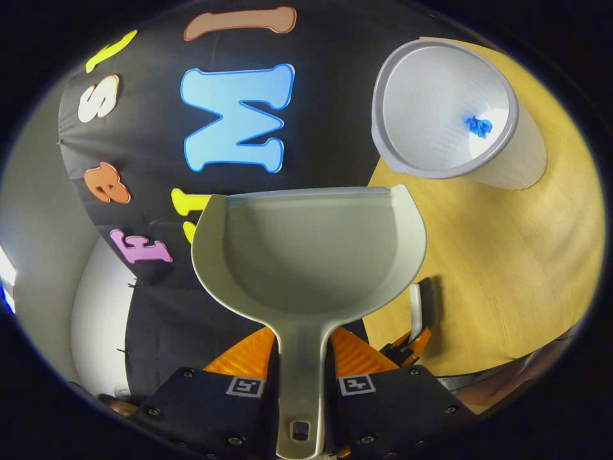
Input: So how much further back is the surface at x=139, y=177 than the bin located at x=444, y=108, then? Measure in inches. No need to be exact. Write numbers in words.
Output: Eight inches
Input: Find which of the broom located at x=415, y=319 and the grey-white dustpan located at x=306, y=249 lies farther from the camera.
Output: The broom
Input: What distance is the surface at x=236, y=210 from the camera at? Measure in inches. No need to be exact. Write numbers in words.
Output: Eight inches
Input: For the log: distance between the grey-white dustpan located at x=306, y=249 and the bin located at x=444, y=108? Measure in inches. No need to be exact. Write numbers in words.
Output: Seventeen inches
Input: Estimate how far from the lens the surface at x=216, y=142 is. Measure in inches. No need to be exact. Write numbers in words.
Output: Eighteen inches
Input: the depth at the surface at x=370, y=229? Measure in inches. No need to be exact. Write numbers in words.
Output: Seven inches
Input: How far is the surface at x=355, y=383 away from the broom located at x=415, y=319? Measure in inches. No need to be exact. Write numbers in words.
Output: Sixteen inches
